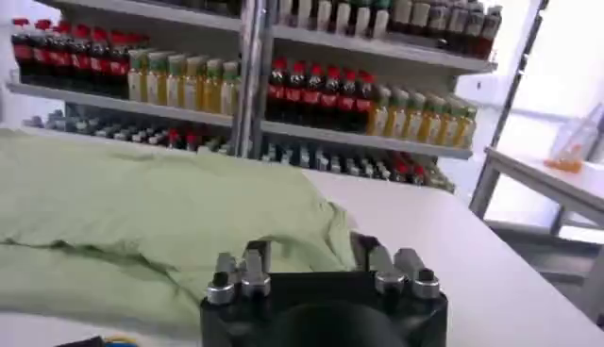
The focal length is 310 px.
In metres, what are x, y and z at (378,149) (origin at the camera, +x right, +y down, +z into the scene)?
(0.357, -0.147, 1.530)

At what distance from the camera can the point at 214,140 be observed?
141.3 cm

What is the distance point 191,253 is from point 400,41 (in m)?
1.21

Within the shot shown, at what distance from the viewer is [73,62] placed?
46.82 inches

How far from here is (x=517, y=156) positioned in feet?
3.50

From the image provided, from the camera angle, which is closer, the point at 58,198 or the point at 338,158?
the point at 58,198

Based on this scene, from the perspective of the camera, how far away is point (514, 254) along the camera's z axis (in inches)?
15.91

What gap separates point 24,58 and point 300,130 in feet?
3.58

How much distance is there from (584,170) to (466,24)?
665 mm

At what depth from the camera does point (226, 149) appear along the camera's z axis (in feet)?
4.44

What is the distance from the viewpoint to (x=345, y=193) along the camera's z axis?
51.2 centimetres

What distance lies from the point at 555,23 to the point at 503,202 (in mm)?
1094

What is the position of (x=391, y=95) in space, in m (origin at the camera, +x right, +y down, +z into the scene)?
(0.345, -0.339, 1.262)

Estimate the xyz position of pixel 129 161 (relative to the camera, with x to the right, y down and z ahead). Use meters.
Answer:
(-0.277, -0.028, 0.488)

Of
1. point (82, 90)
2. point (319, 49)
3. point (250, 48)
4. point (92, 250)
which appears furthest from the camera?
point (319, 49)

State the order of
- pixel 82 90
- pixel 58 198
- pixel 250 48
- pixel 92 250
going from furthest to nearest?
pixel 82 90 > pixel 250 48 > pixel 58 198 > pixel 92 250

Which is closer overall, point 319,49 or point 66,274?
point 66,274

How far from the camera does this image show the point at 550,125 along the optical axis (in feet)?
6.32

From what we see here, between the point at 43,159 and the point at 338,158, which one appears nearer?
the point at 43,159

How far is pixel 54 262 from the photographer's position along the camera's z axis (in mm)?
258

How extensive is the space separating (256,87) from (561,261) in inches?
87.54

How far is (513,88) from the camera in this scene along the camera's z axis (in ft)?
3.75

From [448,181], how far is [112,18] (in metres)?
1.68
